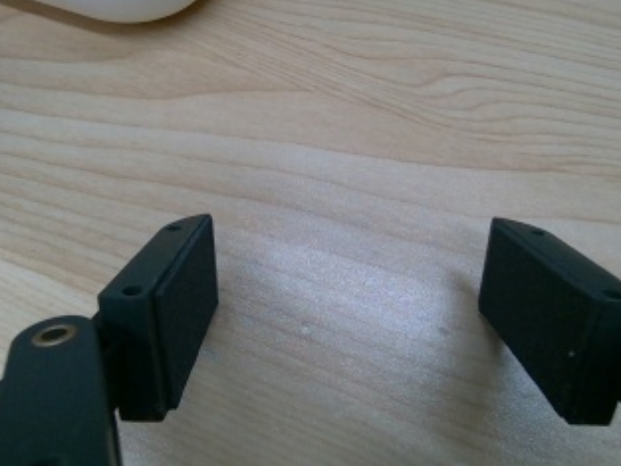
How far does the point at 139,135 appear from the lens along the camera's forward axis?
13.0 centimetres

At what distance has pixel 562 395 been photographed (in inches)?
2.70

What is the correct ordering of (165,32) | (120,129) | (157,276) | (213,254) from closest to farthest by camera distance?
1. (157,276)
2. (213,254)
3. (120,129)
4. (165,32)

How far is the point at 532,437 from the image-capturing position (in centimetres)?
9.0

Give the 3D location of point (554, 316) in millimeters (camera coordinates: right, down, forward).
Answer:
(40, 14, 70)

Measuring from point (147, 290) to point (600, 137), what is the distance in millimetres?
135

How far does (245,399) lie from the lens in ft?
0.309

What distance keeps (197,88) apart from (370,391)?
105mm

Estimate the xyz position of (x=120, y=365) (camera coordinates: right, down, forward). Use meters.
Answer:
(-0.028, 0.020, 0.064)

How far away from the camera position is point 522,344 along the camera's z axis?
78mm

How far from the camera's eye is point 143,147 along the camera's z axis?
128 mm

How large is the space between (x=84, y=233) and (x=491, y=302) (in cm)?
10.2

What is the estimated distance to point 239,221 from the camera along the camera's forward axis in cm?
11.6

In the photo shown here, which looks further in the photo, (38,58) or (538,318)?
(38,58)

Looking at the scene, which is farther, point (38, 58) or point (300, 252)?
point (38, 58)

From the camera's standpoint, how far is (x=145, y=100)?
137 mm

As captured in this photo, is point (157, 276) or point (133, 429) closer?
point (157, 276)

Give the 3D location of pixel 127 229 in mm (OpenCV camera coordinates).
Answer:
(-48, -1, 115)

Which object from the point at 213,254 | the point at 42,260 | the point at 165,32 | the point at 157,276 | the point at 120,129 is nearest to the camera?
the point at 157,276

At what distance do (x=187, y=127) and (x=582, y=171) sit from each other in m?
0.117

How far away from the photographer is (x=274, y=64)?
14.4 centimetres

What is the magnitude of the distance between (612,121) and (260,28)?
4.70 inches

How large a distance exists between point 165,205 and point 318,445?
72mm
